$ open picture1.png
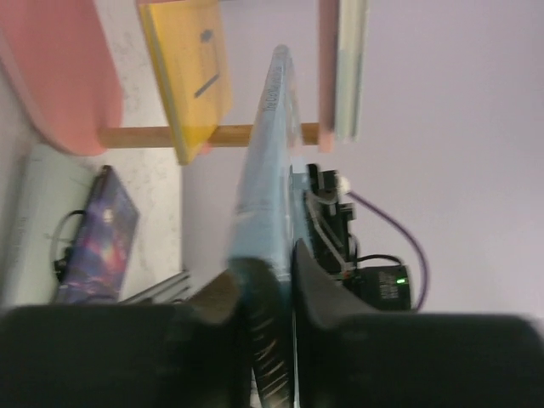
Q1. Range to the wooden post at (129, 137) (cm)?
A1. approx. 47.2 centimetres

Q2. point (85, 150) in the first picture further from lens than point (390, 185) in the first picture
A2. nope

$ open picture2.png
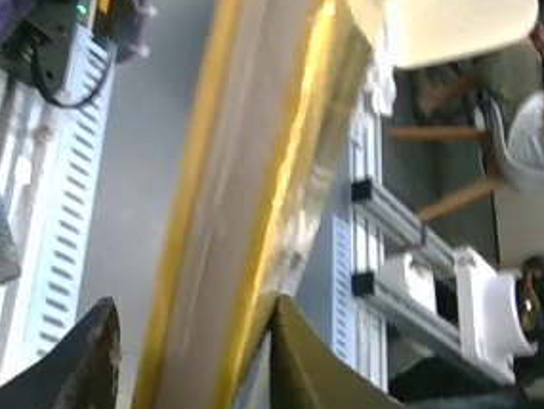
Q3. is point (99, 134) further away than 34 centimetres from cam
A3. yep

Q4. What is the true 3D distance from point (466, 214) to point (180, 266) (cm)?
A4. approx. 407.8 centimetres

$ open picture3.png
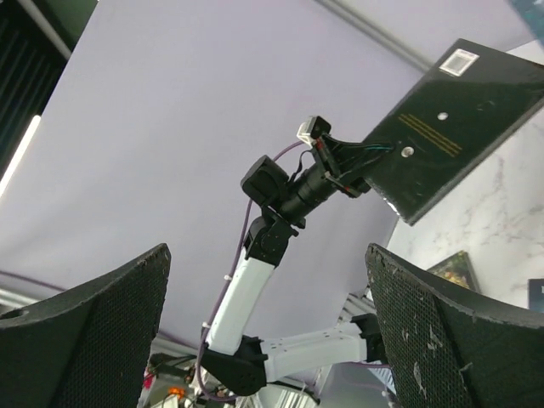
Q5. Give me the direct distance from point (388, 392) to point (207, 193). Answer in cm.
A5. approx. 62.3 centimetres

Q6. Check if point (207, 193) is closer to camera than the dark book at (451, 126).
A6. nope

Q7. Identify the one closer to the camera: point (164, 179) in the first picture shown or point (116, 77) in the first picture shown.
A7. point (116, 77) in the first picture shown

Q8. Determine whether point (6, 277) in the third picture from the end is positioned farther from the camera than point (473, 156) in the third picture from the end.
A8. nope

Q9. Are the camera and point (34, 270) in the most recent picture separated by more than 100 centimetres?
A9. nope

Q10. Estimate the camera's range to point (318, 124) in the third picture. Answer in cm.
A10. approx. 55.2 centimetres

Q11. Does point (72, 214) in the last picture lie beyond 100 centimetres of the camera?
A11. nope

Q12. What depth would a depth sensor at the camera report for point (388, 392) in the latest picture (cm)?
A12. approx. 70.6 centimetres

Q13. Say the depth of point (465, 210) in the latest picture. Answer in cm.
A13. approx. 72.7 centimetres

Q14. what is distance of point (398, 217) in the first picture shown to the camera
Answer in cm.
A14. approx. 82.6 centimetres

